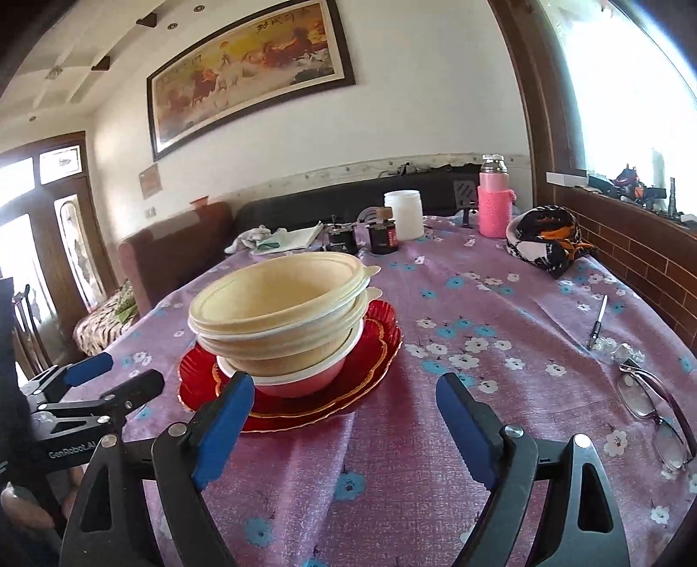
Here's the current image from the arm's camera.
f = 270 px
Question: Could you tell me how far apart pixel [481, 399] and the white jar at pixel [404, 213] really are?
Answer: 471 millimeters.

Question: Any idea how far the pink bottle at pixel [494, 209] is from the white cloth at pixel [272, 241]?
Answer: 590 millimeters.

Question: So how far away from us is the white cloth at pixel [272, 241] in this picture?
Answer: 743 millimeters.

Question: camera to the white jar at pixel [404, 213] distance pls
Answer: 568 millimeters.

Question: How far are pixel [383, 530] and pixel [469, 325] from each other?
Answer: 230 millimeters.

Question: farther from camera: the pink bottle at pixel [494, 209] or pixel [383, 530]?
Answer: The pink bottle at pixel [494, 209].

